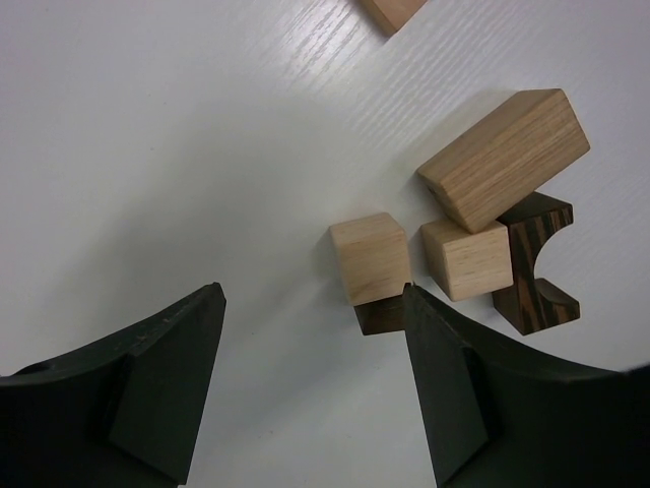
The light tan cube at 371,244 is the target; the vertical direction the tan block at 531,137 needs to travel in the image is down.
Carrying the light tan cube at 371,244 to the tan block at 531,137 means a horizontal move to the right in the frame.
